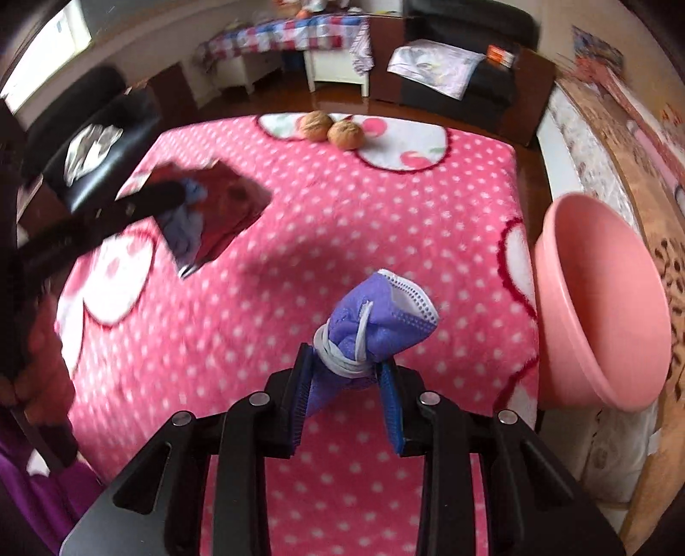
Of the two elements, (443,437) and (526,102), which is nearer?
(443,437)

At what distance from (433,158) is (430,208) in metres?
0.071

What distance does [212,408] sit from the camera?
14.8cm

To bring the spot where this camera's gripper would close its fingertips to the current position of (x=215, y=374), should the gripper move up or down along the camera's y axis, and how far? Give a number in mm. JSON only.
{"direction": "down", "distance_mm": 28}

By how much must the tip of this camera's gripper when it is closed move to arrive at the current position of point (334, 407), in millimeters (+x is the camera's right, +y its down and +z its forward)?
(-7, 40, 19)

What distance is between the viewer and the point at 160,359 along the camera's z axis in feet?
0.536

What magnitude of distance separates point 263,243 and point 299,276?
0.147 feet

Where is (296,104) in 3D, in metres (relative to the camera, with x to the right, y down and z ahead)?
(-0.280, -1.047, 1.289)

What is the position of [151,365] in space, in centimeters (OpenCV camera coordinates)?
(-15.2, 6.7, 16.1)

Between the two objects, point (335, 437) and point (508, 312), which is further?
point (508, 312)

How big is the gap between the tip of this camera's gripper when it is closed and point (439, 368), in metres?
0.067

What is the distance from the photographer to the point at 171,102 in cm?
72.7

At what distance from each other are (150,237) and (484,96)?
136.7cm

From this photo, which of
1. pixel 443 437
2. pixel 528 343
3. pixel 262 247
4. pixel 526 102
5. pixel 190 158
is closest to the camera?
pixel 443 437

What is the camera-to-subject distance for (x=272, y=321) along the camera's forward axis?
177mm

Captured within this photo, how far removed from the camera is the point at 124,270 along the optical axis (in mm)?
206

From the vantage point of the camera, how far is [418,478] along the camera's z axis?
12.2 cm

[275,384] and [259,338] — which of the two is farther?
[259,338]

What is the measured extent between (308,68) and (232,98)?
0.679 metres

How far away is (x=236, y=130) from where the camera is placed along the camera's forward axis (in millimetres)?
286

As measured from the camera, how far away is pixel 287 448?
0.064m

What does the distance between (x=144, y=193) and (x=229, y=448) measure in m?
0.131

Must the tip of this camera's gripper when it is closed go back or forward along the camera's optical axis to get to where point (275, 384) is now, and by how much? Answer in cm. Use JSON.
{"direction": "back", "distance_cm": 4.0}

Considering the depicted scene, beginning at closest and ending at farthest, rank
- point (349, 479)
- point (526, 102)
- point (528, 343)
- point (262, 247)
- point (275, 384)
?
point (275, 384), point (349, 479), point (528, 343), point (262, 247), point (526, 102)

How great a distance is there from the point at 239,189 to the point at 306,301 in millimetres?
90

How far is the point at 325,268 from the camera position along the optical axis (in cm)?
19.4

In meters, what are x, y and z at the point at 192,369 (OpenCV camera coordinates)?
(-0.110, 0.063, 0.161)
